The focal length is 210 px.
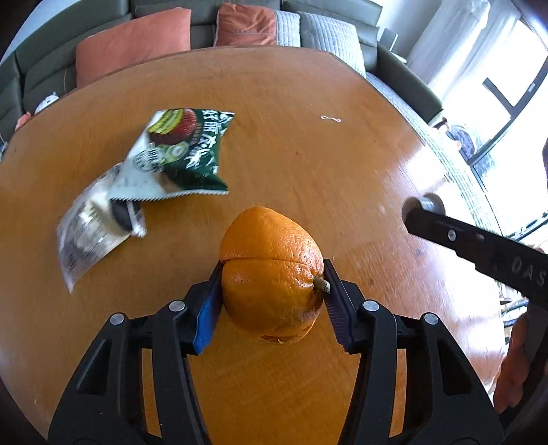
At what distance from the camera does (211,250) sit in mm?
141

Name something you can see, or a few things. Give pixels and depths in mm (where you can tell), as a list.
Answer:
- clear crumpled wrapper [96,226]
- orange peel [271,270]: 86 mm
- wooden table [308,153]: 200 mm
- green snack wrapper [181,153]: 133 mm

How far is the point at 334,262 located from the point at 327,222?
0.110 feet

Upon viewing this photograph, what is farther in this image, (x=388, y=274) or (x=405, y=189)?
(x=405, y=189)

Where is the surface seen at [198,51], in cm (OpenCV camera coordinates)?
(-14.2, -30.6, 27.7)

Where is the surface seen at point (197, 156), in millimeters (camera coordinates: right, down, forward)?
(-54, -43, 135)

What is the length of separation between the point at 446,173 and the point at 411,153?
0.090 m

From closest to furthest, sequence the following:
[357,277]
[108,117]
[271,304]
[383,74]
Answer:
[271,304] → [357,277] → [108,117] → [383,74]

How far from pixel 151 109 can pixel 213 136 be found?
0.122 m

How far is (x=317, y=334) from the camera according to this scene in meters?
0.130

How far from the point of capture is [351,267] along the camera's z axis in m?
0.157

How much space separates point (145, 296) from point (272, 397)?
0.360 feet

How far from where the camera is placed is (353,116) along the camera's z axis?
0.255 m

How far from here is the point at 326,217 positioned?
0.566 feet

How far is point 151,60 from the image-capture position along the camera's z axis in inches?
9.81

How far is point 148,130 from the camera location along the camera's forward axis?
0.452ft

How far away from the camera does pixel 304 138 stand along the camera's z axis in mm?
210

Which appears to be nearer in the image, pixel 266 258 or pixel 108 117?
pixel 266 258
